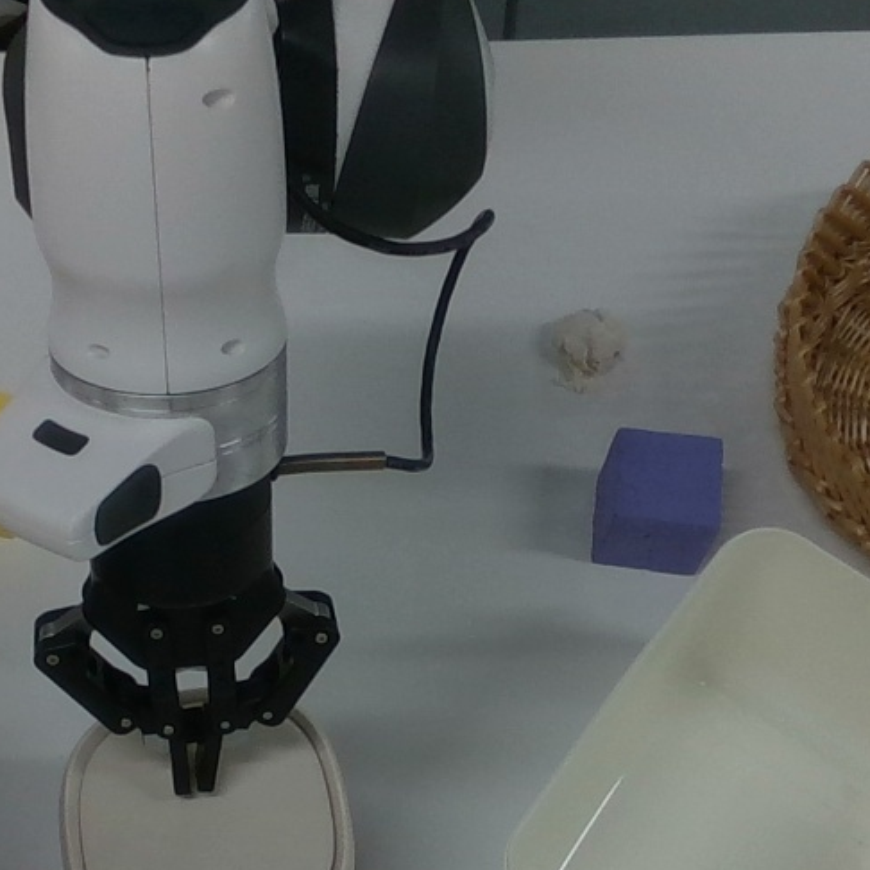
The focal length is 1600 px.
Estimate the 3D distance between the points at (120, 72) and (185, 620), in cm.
23.8
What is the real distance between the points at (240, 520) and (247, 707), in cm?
11.7
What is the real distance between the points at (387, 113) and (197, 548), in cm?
17.3
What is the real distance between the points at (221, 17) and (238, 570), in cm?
20.9
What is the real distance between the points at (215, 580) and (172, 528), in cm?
3.1
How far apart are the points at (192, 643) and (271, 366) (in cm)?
14.2
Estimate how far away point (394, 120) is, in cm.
57.9
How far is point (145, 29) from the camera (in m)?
0.483
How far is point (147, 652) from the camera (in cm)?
65.4
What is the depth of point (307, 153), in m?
0.585
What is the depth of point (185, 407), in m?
0.554
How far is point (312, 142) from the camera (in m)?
0.582
